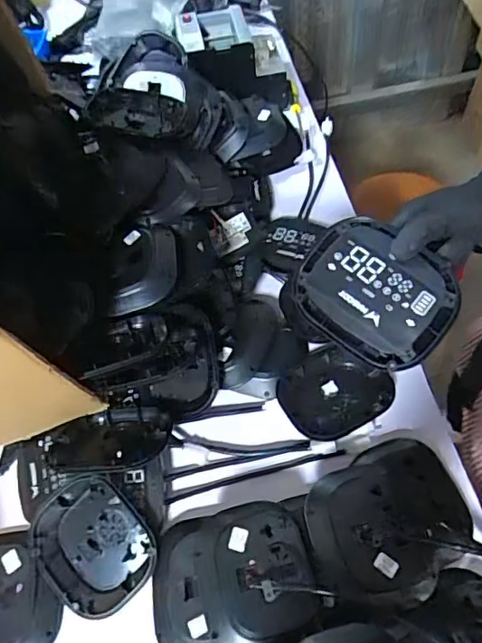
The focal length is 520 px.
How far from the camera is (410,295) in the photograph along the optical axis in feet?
1.47

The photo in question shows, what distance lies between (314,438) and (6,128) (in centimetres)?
53.1

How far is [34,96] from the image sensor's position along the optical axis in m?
0.68

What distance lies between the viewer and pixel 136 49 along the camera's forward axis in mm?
811

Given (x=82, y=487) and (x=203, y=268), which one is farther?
(x=203, y=268)

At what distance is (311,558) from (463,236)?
34.2cm

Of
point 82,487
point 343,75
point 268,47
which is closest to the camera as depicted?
point 82,487

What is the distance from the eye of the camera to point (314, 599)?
0.48 meters

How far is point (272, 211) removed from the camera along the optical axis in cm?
84.3

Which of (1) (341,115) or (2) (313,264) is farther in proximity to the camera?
(1) (341,115)

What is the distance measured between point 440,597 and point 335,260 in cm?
34.5

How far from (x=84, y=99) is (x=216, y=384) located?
1.467 ft

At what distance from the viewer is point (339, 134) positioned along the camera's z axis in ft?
5.58

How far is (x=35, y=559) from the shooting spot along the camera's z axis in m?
0.57

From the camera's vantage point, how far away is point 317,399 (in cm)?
65.9

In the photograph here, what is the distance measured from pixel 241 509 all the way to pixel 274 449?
109 mm

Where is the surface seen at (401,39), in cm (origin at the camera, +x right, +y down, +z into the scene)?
(53.2, -93.3, 168.8)

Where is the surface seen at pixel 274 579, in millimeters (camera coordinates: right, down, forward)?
(32, 248, 496)

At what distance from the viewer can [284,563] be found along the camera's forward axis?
1.657 ft

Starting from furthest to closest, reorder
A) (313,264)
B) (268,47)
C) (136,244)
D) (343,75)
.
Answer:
(343,75) > (268,47) > (136,244) > (313,264)

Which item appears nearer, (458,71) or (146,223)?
(146,223)

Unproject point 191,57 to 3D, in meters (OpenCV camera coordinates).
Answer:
(-0.078, -0.417, 0.816)

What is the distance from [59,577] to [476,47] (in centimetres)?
194.9
